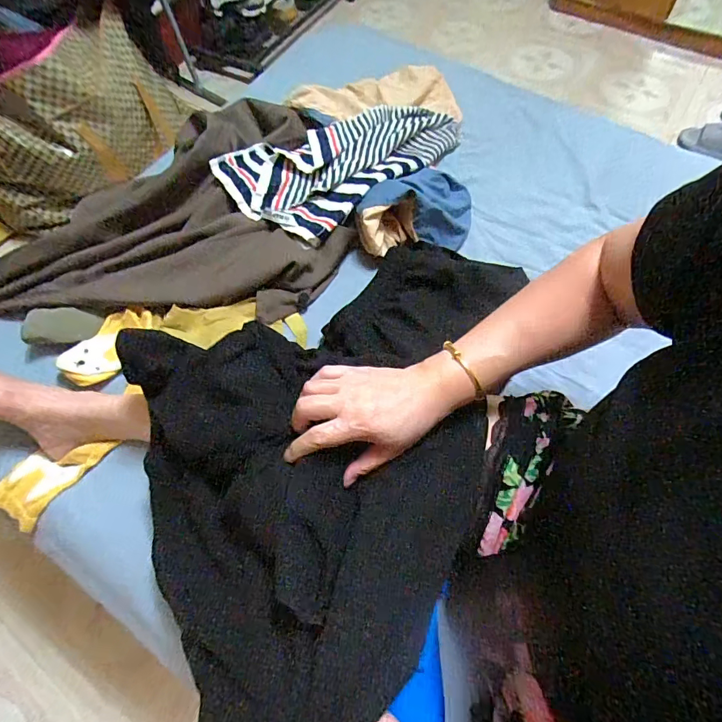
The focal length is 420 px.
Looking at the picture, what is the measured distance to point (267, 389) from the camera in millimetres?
446

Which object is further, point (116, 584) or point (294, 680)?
point (116, 584)

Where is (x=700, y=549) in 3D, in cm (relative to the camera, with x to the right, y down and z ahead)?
(28.5, 15.8, 34.7)

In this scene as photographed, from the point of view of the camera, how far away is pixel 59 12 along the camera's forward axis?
1.17 metres

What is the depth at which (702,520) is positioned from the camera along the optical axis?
0.35 m

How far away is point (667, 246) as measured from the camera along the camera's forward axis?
33.2cm

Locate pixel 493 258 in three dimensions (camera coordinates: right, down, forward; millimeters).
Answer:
(226, -175, 714)

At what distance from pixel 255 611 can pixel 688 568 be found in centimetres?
38.6

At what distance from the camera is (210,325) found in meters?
0.63

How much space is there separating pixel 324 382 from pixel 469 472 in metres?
0.18

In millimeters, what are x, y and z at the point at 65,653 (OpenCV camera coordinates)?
(-634, 628, 907)

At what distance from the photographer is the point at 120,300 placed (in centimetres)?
63.9

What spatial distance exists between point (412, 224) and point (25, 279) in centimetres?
62.6

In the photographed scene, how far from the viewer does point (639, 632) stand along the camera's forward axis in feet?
1.13

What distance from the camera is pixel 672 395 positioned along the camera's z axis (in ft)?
1.20

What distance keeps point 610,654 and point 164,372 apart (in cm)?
50.1

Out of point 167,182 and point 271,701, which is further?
point 167,182

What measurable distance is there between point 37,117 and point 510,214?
4.091ft

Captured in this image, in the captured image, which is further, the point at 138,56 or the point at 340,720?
the point at 138,56

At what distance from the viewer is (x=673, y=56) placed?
1.77 m

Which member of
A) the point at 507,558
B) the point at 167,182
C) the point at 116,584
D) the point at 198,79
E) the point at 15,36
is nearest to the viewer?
the point at 507,558

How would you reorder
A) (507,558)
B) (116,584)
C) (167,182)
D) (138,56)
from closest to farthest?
(507,558), (116,584), (167,182), (138,56)

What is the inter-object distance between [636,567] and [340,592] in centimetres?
27.3
